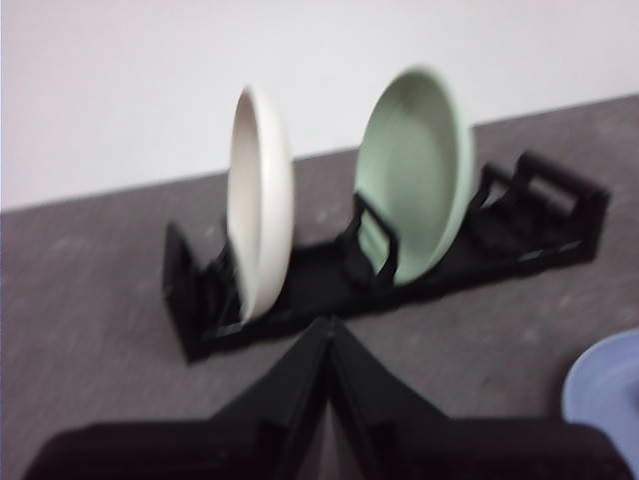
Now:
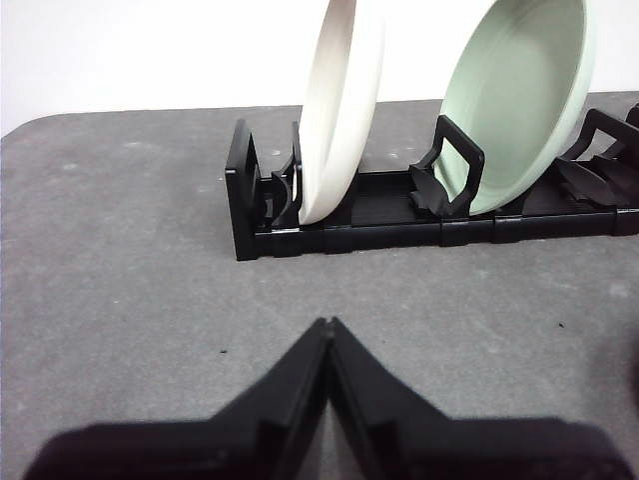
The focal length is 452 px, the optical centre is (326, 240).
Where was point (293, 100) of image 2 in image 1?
[217, 166]
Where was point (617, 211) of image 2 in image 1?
[517, 260]
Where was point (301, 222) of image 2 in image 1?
[244, 319]
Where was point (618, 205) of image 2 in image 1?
[518, 251]
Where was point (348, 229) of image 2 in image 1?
[290, 314]
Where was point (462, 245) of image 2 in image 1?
[395, 309]
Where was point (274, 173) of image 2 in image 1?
[209, 266]
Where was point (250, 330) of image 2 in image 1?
hidden
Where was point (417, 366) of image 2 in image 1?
hidden
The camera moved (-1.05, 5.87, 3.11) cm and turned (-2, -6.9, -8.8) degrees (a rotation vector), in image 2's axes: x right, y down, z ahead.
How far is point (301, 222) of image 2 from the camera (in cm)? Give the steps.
In image 1: (244, 319)
Lens distortion: small
Without the rotation = (244, 319) rotated by (2, 6.9, 8.8) degrees = (290, 293)
Disparity in y = 293 − 222 = 71 px
Pixels from centre = 293 − 240 = 53 px
Depth = (focal length × move down − pixels from centre × move ahead) / disparity = (452 × 5.87 − 53 × 3.11) / 71 = (2653.24 − 164.83) / 71 = 2488.41 / 71 = 35.0 cm
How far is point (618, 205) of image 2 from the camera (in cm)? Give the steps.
In image 1: (518, 251)
Lens distortion: small
Without the rotation = (518, 251) rotated by (2, 6.9, 8.8) degrees = (582, 271)
Disparity in y = 271 − 205 = 66 px
Pixels from centre = 271 − 240 = 31 px
Depth = (focal length × move down − pixels from centre × move ahead) / disparity = (452 × 5.87 − 31 × 3.11) / 66 = (2653.24 − 96.41) / 66 = 2556.83 / 66 = 38.7 cm
